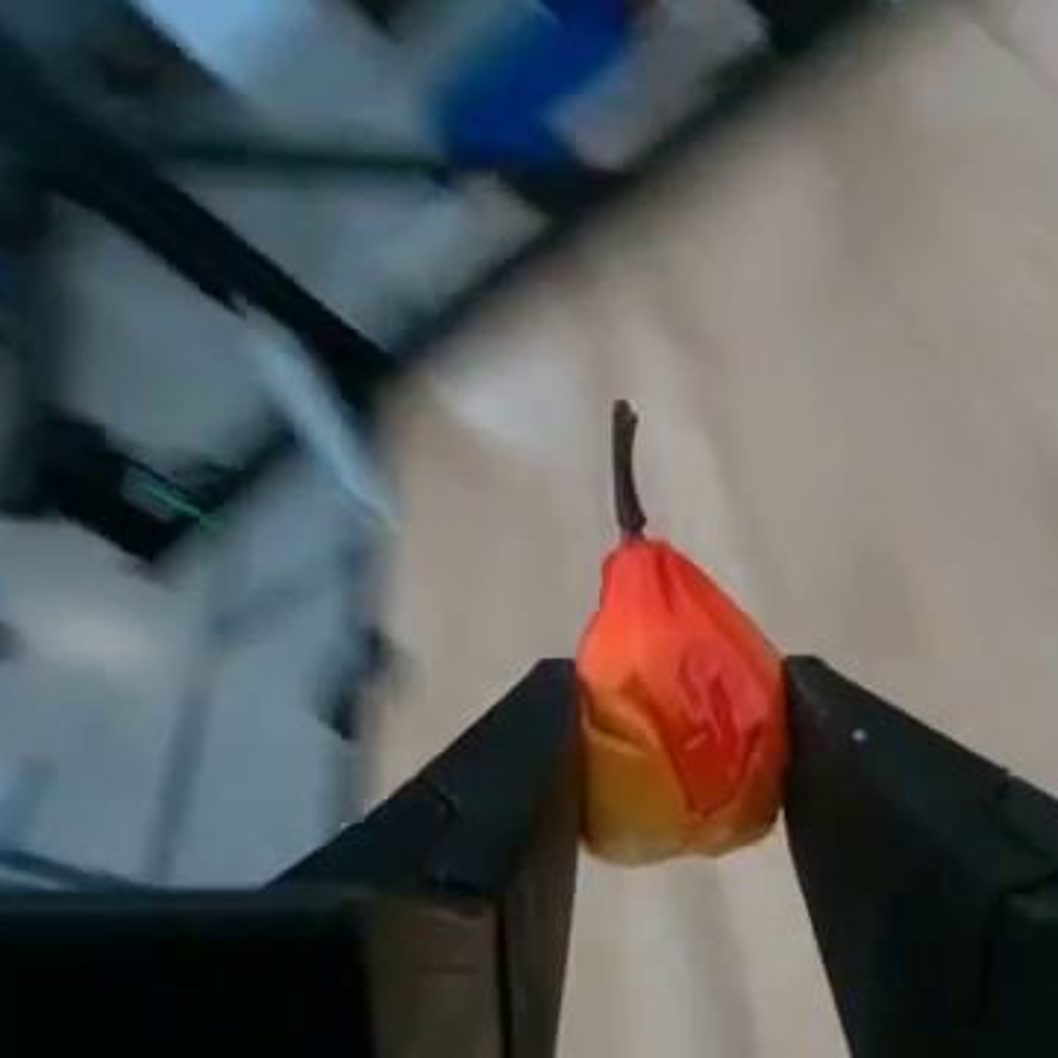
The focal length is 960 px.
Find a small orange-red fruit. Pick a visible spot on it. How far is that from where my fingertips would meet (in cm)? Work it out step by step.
Where the fingertips would meet: pixel (678, 705), depth ≈ 10.9 cm
Small orange-red fruit: pixel (683, 674), depth ≈ 9.6 cm
Forward = object depth − fingertip depth = 9.6 − 10.9 = -1.3 cm
Right of the fingertips ≈ -0.1 cm
Down from the fingertips ≈ -0.5 cm
Total distance = √(forward² + right² + down²) = √((-1.3)² + (-0.1)² + (-0.5)²) = 1.4 cm
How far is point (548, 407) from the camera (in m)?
0.55
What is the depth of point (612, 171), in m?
0.61
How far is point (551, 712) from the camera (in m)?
0.09
